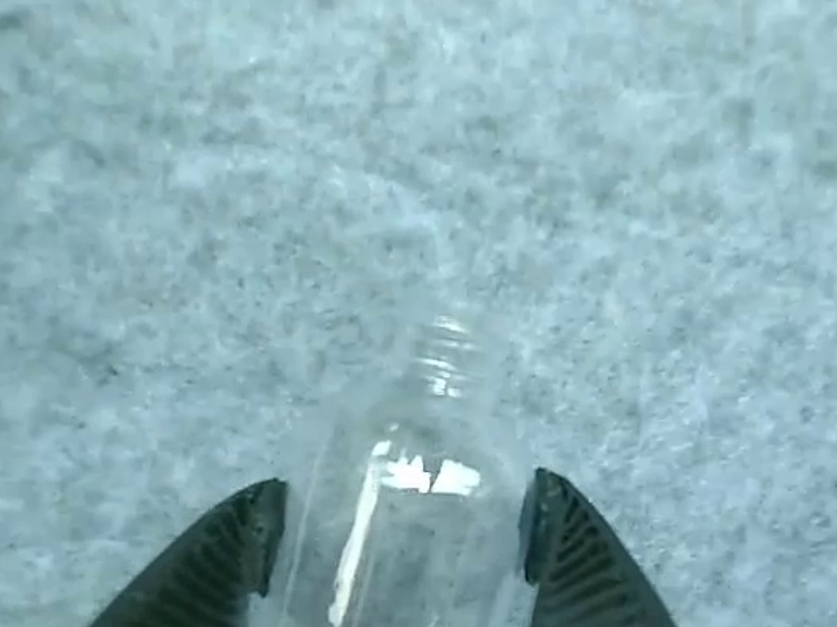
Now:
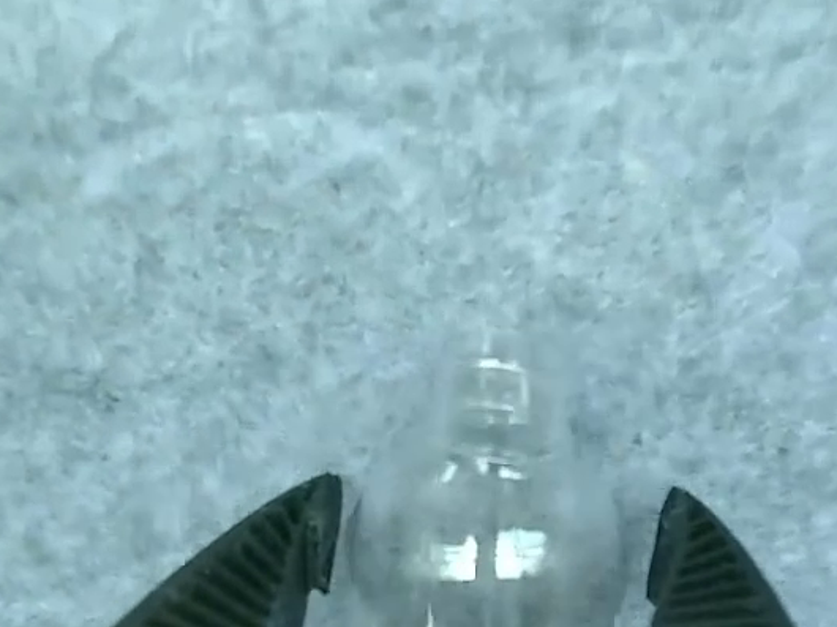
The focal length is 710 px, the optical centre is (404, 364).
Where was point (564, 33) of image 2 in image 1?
[596, 192]
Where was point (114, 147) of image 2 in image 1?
[212, 150]
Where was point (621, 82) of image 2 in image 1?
[622, 242]
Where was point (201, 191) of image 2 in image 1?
[274, 213]
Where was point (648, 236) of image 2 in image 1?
[608, 363]
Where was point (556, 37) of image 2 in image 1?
[590, 192]
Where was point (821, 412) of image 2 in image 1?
[696, 541]
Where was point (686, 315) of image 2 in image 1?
[617, 433]
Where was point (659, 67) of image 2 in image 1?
[652, 239]
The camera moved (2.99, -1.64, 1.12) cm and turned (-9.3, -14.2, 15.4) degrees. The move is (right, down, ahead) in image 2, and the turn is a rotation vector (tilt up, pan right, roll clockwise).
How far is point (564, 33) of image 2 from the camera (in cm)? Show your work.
Match in image 1: (596, 192)
Lens distortion: small
Corrected for the turn = (596, 192) rotated by (9.3, 14.2, -15.4) degrees = (739, -40)
Parallax in x = 739 - 564 = 175 px
Pixels from centre = 739 - 404 = 335 px
Depth = (focal length * move right - pixels from centre * move ahead) / parallax = (710 * 2.99 - 335 * 1.12) / 175 = (2122.9 - 375.2) / 175 = 1747.7 / 175 = 10.0 cm
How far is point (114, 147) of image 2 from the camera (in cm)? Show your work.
Match in image 1: (212, 150)
Lens distortion: small
Corrected for the turn = (212, 150) rotated by (9.3, 14.2, -15.4) degrees = (320, 68)
Parallax in x = 320 - 114 = 206 px
Pixels from centre = 320 - 404 = -84 px
Depth = (focal length * move right - pixels from centre * move ahead) / parallax = (710 * 2.99 - (-84) * 1.12) / 206 = (2122.9 - (-94.08)) / 206 = 2216.98 / 206 = 10.8 cm
